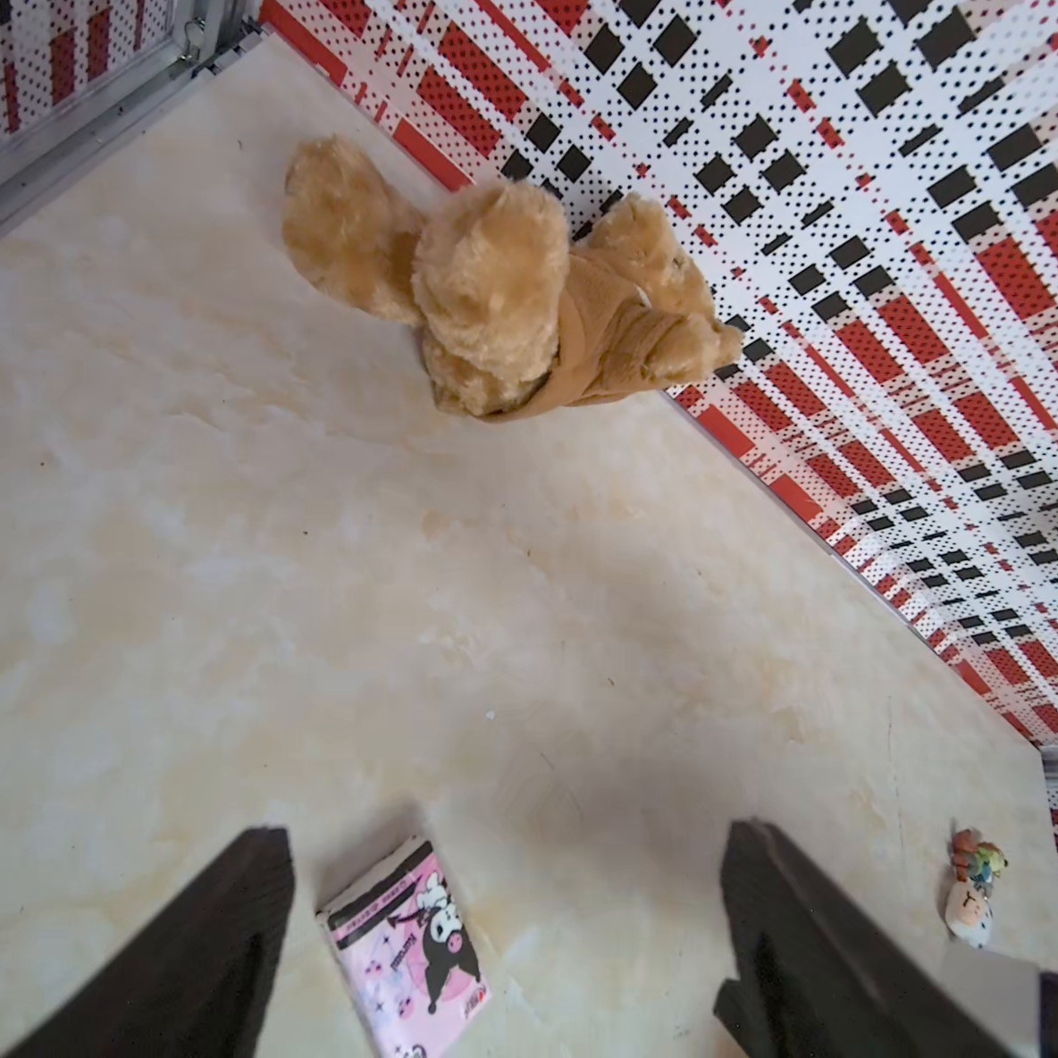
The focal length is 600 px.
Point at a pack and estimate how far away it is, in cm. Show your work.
Location: (410, 952)
Endpoints: (347, 980), (465, 928)
Size in pixels = sqrt((465 - 347)^2 + (980 - 928)^2) = 129 px
Actual size: about 5.4 cm
Depth = focal length * actual size / size in pixels = 600 * 5.4 / 129 = 25.1 cm
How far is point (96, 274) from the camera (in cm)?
30.4
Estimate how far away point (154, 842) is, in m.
0.25
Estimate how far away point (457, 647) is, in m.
0.35
